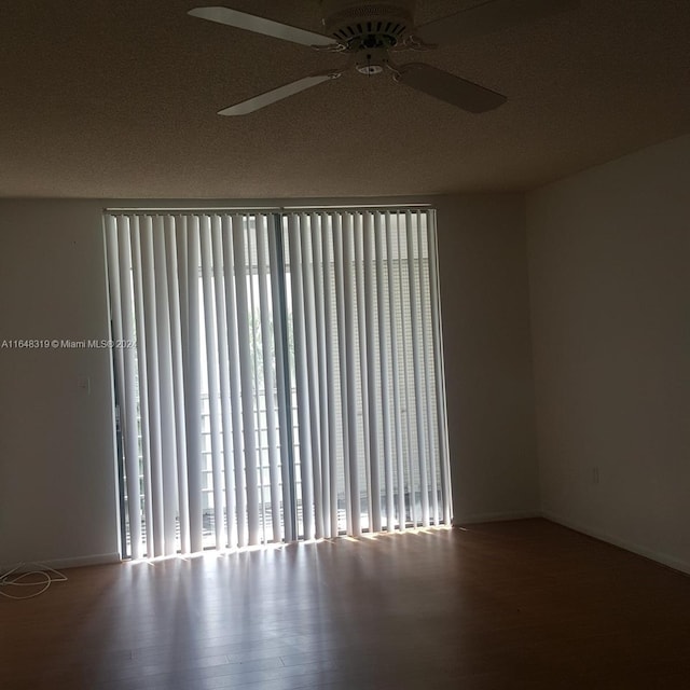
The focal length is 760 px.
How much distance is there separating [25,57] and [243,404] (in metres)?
3.03

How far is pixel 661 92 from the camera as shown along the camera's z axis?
11.0 feet

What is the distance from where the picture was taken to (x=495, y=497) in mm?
5730

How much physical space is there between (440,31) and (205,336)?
3467 millimetres

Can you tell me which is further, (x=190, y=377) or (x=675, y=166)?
(x=190, y=377)

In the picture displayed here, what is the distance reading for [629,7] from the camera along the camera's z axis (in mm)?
2428

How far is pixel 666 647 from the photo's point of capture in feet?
10.9

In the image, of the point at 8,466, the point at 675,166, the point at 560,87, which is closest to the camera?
the point at 560,87

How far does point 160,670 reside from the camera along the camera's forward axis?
334cm

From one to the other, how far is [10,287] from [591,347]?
3859 millimetres

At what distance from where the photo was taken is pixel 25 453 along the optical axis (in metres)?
5.01

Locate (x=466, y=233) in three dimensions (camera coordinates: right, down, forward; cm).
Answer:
(90, -83, 568)

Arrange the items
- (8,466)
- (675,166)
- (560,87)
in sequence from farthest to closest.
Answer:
(8,466) > (675,166) > (560,87)

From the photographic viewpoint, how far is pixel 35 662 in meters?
3.51

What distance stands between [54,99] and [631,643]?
11.0 ft

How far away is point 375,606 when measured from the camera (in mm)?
4004

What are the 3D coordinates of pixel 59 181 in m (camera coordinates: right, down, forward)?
(-1.69, -0.97, 4.51)

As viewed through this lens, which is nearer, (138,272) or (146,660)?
(146,660)

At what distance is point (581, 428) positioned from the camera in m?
5.25

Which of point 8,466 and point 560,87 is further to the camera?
point 8,466

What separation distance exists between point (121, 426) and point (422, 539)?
220cm

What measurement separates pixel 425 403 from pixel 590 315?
131 cm

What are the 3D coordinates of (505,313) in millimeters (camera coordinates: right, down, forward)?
(1208, -240, 5758)
